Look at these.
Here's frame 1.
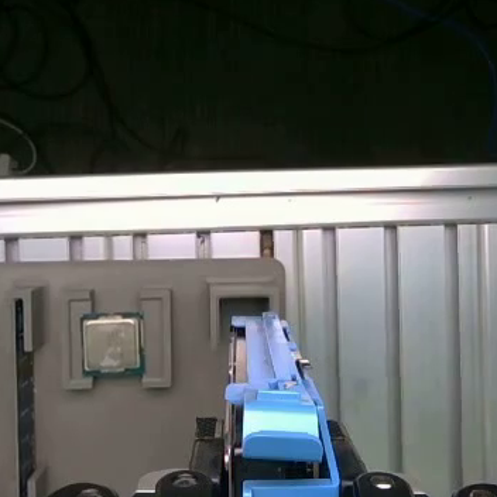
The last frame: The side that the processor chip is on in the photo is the left.
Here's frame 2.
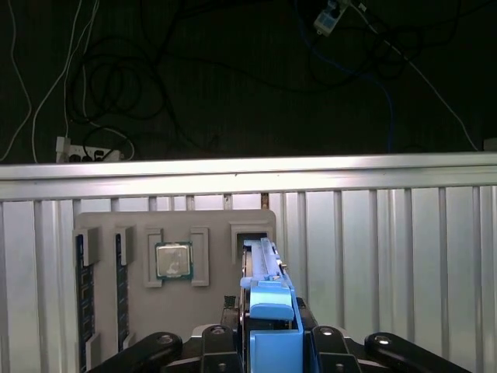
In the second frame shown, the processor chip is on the left.
